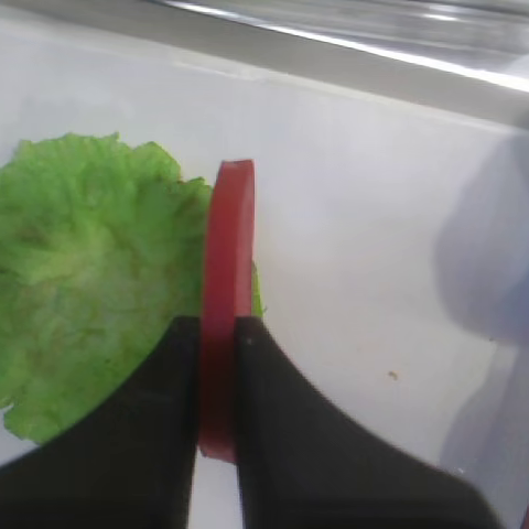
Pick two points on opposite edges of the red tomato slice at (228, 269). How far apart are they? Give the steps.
Physical size ≈ 6.9 cm
Opposite edges: (218, 458), (234, 161)
Size in pixels = √((234 - 218)² + (458 - 161)²) = 297 px
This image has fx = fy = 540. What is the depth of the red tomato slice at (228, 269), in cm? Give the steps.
Distance from the camera = focal length × physical size / size in pixels = 540 × 6.9 / 297 = 12.5 cm
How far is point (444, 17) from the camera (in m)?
0.20
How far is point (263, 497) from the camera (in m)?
0.07
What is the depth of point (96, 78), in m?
0.21
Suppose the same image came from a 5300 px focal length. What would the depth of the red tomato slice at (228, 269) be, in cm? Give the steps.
Distance from the camera = focal length × physical size / size in pixels = 5300 × 6.9 / 297 = 123.1 cm
